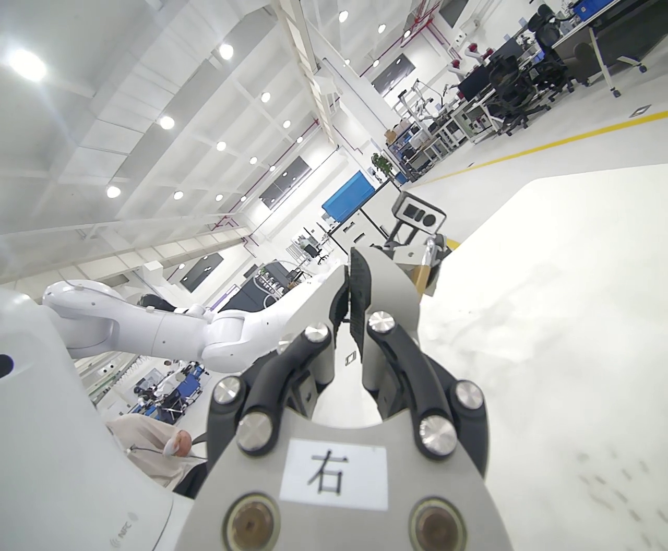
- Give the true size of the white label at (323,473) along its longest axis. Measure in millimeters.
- about 22 millimeters
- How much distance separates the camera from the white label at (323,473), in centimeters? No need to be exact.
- about 5 centimeters
